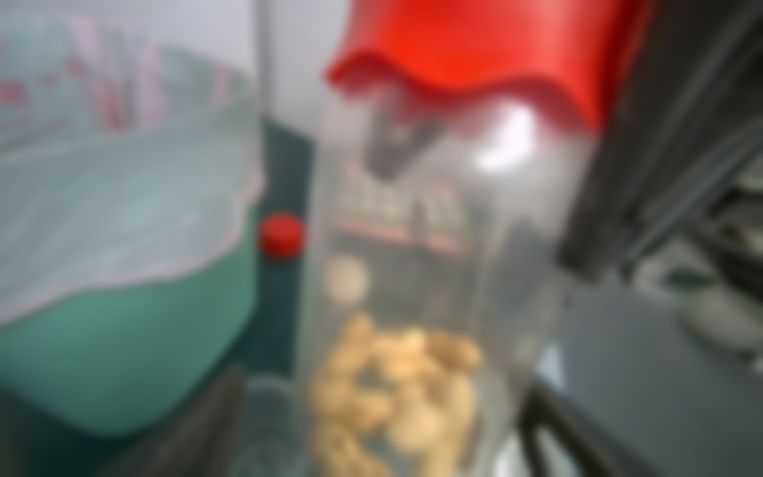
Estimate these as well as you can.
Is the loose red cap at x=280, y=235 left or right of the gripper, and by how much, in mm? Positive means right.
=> -149
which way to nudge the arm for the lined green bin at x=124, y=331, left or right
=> left
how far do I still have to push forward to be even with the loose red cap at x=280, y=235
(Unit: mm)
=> 306
